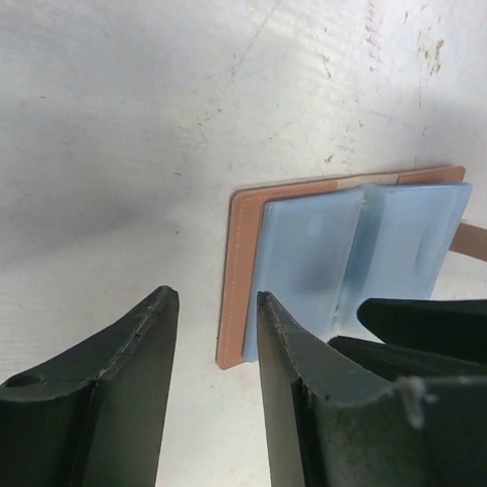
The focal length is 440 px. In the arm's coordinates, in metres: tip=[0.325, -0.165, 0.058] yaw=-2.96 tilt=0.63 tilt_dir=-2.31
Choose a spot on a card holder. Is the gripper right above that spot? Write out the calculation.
Card holder: at (353, 242)
Where the gripper would land: (159, 237)
Gap right in the picture ≈ 0.110 m
Gap up in the picture ≈ -0.029 m
Picture right, in the arm's axes = (cos(yaw), sin(yaw)) = (cos(-2.96), sin(-2.96)) = (-0.984, -0.181)
Picture up, in the arm's axes = (-sin(yaw), cos(yaw)) = (0.181, -0.984)
Move = gap right × picture right + gap up × picture up = 0.110 × (-0.984, -0.181) + (-0.029) × (0.181, -0.984) = (-0.113, 0.009) m
Goal = tip + move = (0.325, -0.165) + (-0.113, 0.009) = (0.212, -0.156) m
Distance to move = √((-0.113)² + 0.009²) = 0.113 m
Lined up (within 0.02 m)? 0.113 ≥ 0.02, so no
